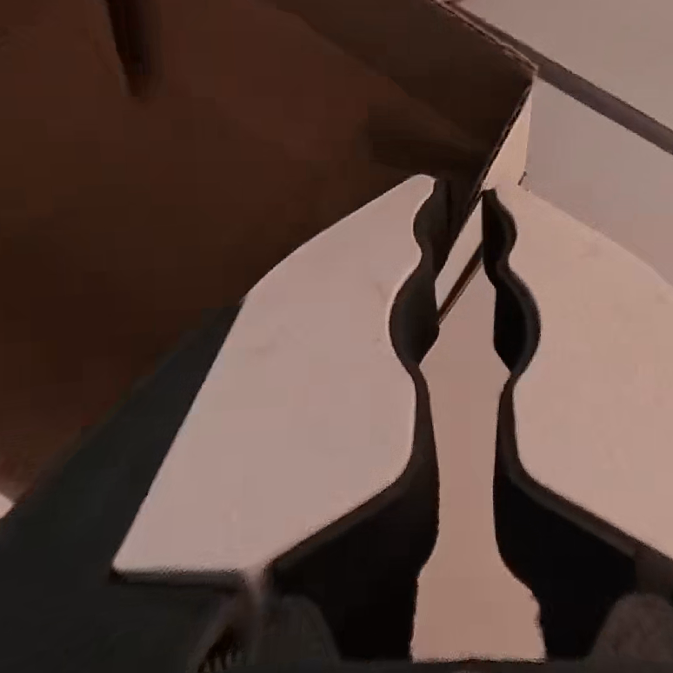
Check whether the distance from the camera to pixel <18, 345> is below 17 centimeters.
Options: No | Yes
Answer: No
How far from the camera would you say pixel <213, 244> is?
Options: 11.5 centimeters | 41.9 centimeters | 22.0 centimeters
Answer: 41.9 centimeters
i need the depth for pixel <569, 325>
Options: 13.5 centimeters | 8.8 centimeters
Answer: 8.8 centimeters
